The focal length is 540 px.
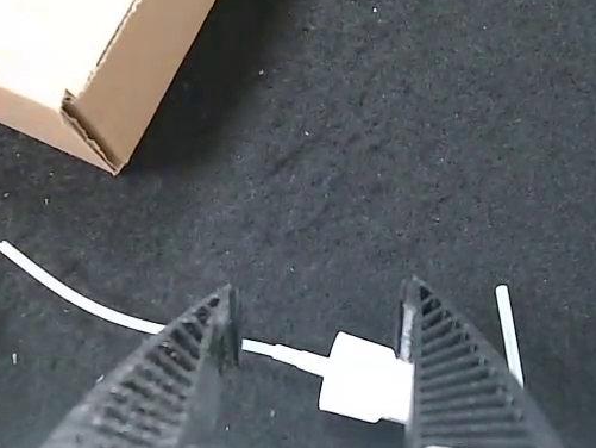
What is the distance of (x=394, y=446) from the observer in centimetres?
16.6

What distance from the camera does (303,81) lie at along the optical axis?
19.3cm

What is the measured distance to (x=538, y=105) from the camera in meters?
0.193

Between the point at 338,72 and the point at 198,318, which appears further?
the point at 338,72

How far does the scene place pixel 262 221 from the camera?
0.182 metres

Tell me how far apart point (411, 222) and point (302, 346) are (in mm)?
55

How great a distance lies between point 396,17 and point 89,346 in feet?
0.513

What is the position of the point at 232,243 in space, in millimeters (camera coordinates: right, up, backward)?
(-22, -7, -180)

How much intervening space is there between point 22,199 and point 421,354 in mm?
143

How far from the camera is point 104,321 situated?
0.173 meters

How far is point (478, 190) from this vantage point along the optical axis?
7.30 inches

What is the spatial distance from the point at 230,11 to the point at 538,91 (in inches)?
4.49

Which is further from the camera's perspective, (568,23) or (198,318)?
(568,23)

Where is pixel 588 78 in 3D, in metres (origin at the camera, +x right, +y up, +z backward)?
(0.103, 0.052, -0.196)

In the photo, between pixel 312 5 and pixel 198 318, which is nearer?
pixel 198 318

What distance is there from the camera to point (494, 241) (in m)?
0.182

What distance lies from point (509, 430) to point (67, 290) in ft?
0.462

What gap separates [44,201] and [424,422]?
146 millimetres

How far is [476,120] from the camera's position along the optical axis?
191 mm

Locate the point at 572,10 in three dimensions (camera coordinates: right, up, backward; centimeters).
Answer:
(10.0, 7.8, -20.2)

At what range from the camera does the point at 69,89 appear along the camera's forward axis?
146mm
